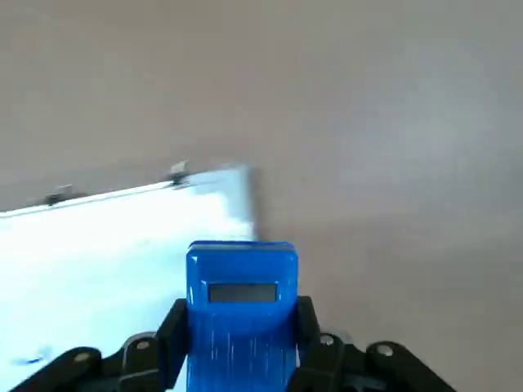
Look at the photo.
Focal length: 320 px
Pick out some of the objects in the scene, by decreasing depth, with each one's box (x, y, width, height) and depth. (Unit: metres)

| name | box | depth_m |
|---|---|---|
| metal binder clip | [43, 185, 44, 22] | 0.299 |
| metal binder clip | [168, 161, 21, 24] | 0.285 |
| whiteboard | [0, 167, 255, 223] | 0.284 |
| blue marker | [186, 241, 112, 151] | 0.140 |

